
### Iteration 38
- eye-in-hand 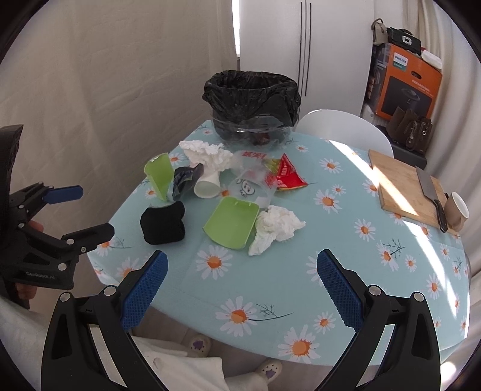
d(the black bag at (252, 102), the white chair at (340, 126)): 406 mm
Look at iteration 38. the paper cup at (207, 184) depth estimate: 353 mm

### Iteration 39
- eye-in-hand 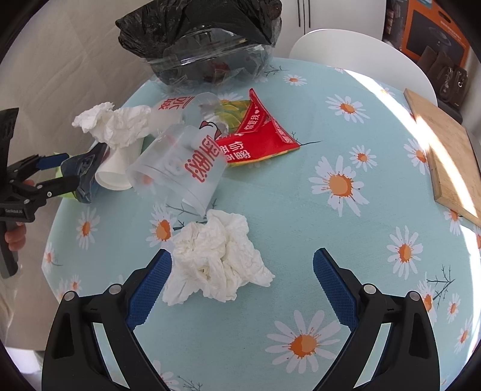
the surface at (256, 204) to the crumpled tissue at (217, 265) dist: 74 mm
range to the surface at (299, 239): 153 mm
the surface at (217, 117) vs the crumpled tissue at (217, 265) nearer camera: the crumpled tissue at (217, 265)
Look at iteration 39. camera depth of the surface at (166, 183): 116 mm
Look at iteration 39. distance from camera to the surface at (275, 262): 149 mm

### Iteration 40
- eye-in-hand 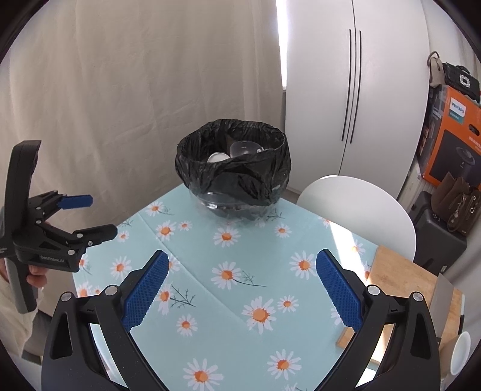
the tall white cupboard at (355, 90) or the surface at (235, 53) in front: the surface at (235, 53)
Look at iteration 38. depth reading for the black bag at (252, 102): 358 mm
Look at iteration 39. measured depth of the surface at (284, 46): 316 mm
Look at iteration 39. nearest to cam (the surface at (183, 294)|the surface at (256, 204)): the surface at (183, 294)
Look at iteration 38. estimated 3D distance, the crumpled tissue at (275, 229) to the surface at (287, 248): 45 mm
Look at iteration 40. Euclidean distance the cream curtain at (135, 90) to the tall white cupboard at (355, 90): 1173 mm
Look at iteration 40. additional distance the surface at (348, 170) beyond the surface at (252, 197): 837 mm
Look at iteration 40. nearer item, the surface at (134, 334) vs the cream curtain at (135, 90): the surface at (134, 334)
